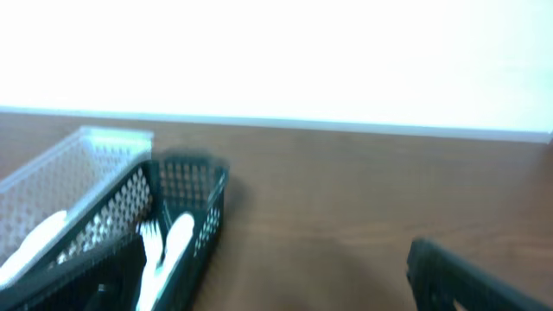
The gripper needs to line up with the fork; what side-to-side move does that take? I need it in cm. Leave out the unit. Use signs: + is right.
-16.0
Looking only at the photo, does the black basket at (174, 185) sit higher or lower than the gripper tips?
higher
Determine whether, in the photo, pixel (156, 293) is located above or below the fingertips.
below
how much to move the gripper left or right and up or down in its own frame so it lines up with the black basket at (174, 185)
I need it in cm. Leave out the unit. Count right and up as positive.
[-14.4, -13.4]
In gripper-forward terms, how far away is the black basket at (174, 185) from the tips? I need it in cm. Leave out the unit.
27.1
